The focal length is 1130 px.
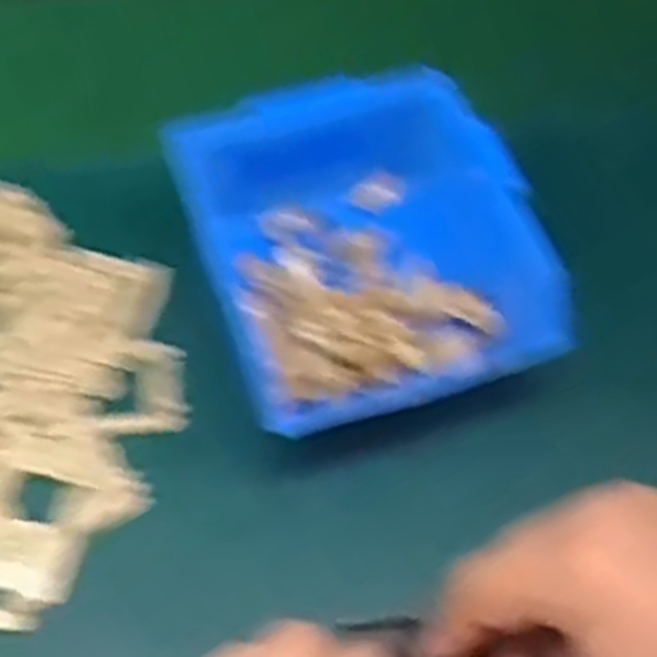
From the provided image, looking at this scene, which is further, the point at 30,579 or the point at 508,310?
the point at 508,310

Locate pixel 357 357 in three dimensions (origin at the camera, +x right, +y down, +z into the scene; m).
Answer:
(0.012, 0.012, 0.458)

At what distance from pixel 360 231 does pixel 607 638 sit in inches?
8.76

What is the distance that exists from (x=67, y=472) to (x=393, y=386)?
13.0 centimetres

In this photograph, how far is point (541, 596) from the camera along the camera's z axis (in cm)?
34.8

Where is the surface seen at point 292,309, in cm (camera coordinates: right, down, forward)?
(-1.5, -0.8, 47.4)

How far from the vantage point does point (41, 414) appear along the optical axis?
45.5cm

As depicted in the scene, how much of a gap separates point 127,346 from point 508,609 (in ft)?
0.654

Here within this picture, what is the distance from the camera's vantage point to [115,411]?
45.7 cm

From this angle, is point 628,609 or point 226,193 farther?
point 226,193

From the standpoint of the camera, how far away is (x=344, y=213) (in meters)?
0.505

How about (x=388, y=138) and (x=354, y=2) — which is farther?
(x=354, y=2)

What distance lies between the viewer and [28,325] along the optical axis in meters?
0.475

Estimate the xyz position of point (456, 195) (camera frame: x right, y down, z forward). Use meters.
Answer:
(0.056, -0.058, 0.485)

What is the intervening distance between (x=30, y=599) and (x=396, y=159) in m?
0.234

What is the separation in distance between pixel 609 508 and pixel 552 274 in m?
0.117

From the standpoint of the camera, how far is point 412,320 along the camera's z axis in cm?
47.3

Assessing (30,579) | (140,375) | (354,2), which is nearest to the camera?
(30,579)

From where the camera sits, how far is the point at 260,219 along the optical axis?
49.7cm

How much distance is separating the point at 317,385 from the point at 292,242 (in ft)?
0.239

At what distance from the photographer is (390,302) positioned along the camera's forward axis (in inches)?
18.68

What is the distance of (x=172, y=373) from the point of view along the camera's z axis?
471 millimetres

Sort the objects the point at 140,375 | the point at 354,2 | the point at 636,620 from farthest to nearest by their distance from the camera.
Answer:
the point at 354,2, the point at 140,375, the point at 636,620
